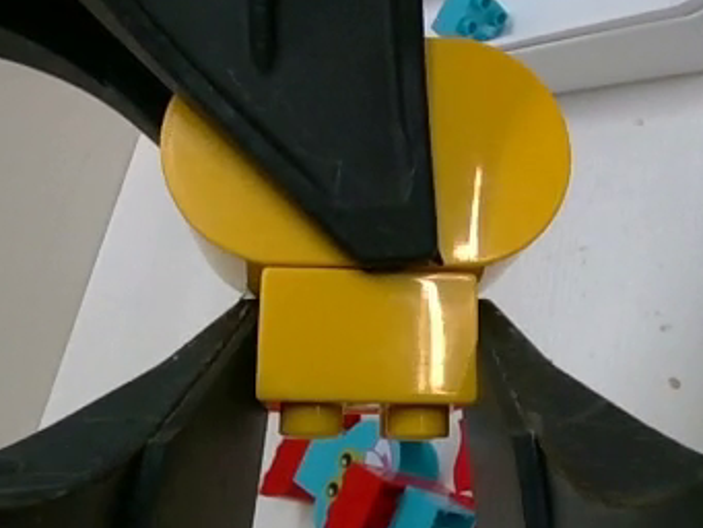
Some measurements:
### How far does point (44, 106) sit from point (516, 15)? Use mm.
about 378 millimetres

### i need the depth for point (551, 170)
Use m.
about 0.122 metres

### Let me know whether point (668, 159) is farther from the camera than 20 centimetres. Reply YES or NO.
YES

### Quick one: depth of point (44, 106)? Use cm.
about 63.1 centimetres

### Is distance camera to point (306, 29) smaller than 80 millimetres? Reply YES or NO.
NO

